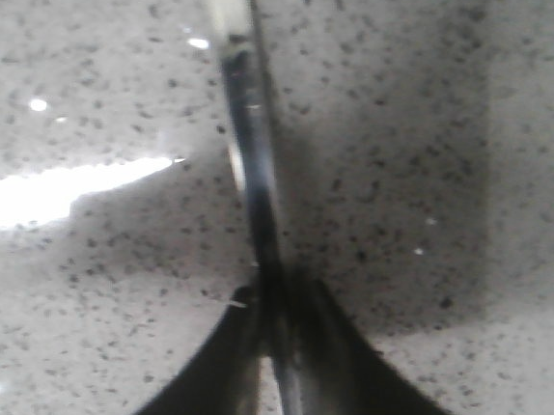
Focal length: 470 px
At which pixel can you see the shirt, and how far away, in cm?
Can't see any shirt
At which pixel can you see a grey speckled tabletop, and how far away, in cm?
451,118, 11.0 cm
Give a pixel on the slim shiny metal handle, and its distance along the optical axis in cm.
248,136, 10.9 cm
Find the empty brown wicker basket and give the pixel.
Not visible
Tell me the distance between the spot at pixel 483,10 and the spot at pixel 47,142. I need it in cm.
10.1 cm
